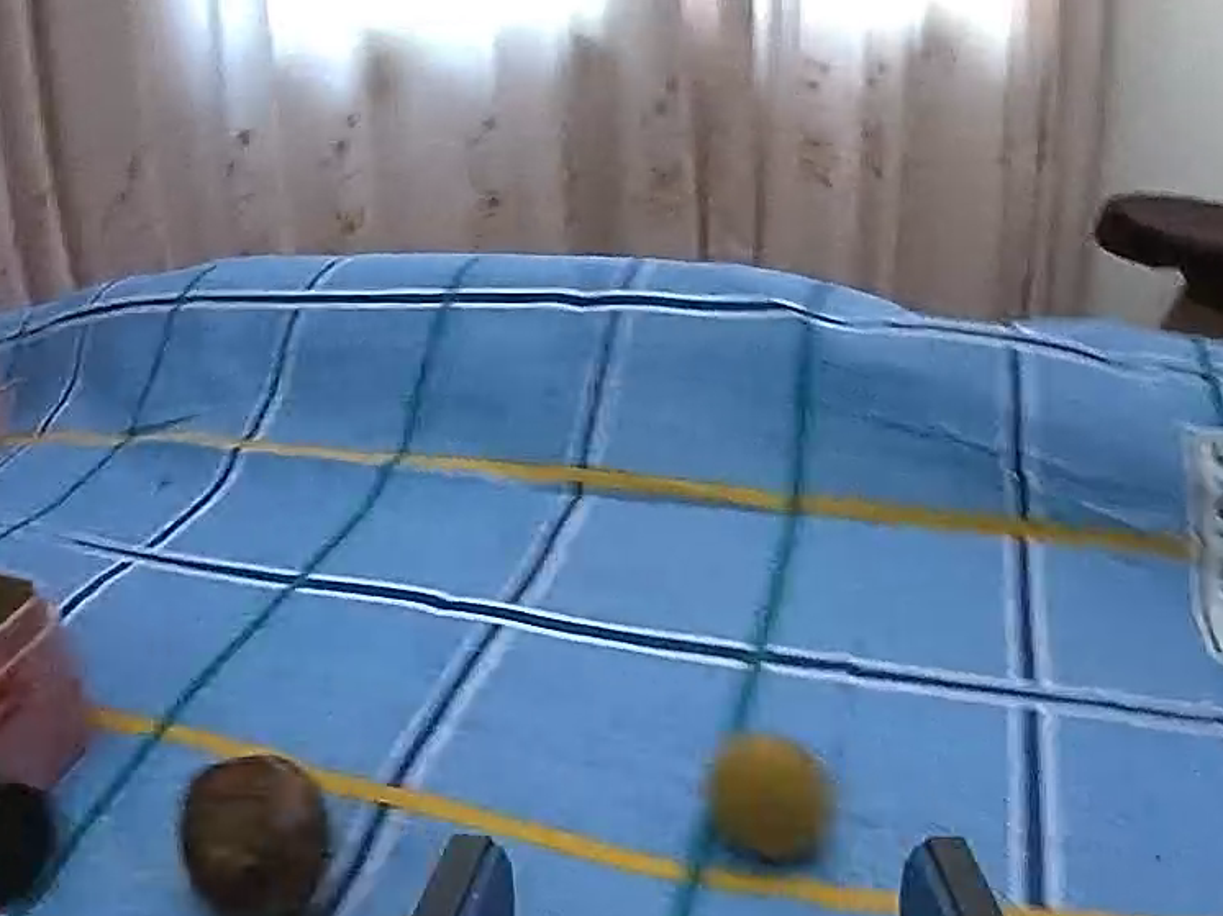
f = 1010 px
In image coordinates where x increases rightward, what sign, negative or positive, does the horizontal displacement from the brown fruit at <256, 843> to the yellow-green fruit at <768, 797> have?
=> positive
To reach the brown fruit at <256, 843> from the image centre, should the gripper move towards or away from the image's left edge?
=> towards
